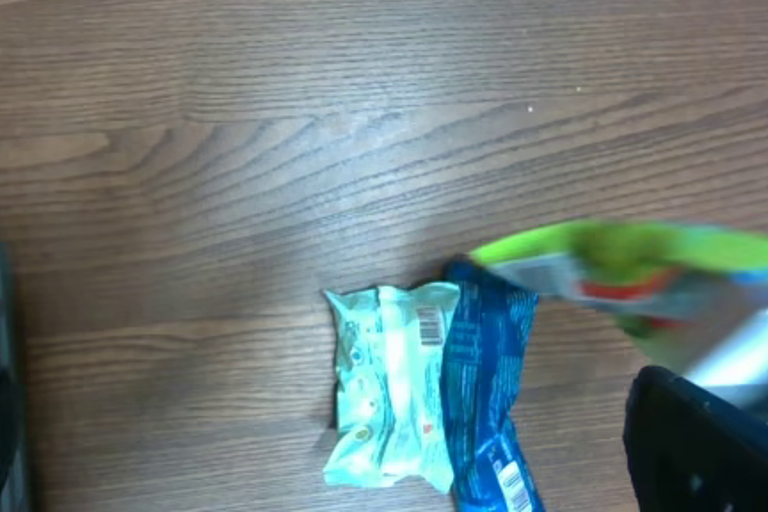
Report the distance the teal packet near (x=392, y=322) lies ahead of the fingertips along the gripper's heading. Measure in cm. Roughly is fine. It's 21 cm.
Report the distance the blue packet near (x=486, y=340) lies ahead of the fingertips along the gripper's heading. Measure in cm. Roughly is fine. It's 21 cm.
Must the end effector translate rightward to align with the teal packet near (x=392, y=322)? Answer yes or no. Yes.
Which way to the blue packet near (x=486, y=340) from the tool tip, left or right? Easy: right.
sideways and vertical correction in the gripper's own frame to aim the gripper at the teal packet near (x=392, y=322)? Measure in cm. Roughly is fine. The alignment correction needed for the teal packet near (x=392, y=322) in the gripper's frame is 5 cm to the right and 15 cm down.
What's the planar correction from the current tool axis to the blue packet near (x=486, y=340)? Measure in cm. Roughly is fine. Shift 11 cm to the right and 17 cm down.
